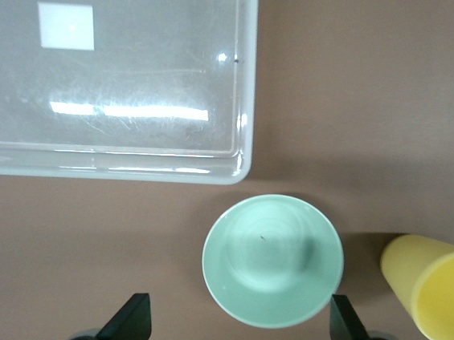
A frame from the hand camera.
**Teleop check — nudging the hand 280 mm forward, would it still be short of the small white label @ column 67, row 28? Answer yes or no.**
No

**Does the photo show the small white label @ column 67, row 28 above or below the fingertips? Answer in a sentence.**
The small white label @ column 67, row 28 appears above the fingertips in the photo.

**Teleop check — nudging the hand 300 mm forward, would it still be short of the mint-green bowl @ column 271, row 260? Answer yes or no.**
No

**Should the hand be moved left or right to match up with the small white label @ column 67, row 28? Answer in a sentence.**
Measured against the claw, the small white label @ column 67, row 28 lies left.

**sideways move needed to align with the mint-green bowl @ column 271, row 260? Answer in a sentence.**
The horizontal offset in the image from the tool tip to the mint-green bowl @ column 271, row 260 is 0.02 m right.

